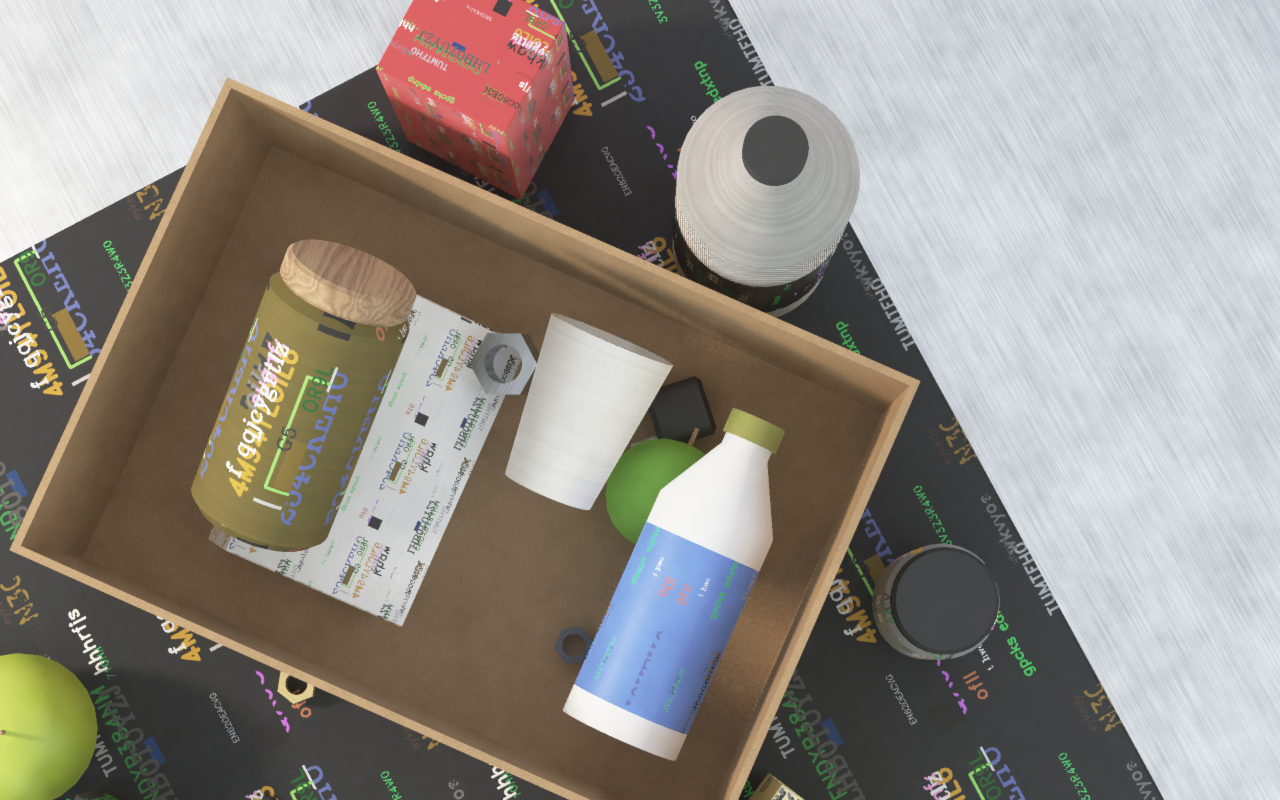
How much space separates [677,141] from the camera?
1.674m

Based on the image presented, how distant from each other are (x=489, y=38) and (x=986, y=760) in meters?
0.491

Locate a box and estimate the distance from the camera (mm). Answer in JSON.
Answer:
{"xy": [480, 85], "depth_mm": 1469}

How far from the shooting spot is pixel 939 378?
249.0 centimetres

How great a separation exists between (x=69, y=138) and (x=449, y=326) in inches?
39.83

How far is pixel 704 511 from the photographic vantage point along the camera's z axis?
1530 millimetres

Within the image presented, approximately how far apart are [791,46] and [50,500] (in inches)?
45.18

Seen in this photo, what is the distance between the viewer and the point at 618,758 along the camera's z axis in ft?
5.384

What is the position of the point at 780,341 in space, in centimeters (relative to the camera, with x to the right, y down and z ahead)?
(7.2, -3.0, 154.3)

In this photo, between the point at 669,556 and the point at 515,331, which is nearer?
the point at 669,556

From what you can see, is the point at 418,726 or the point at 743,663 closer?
the point at 418,726

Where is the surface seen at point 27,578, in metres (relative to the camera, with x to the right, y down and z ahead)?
(-0.338, 0.099, 1.653)

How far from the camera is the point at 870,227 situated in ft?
8.206

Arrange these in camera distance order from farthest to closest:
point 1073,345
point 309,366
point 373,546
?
point 1073,345, point 373,546, point 309,366

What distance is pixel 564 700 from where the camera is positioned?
5.393 ft

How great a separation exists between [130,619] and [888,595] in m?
0.421

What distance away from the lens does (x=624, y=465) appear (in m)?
1.604

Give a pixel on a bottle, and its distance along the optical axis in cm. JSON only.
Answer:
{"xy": [763, 196], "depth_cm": 138.7}

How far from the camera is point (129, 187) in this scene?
250.5 centimetres
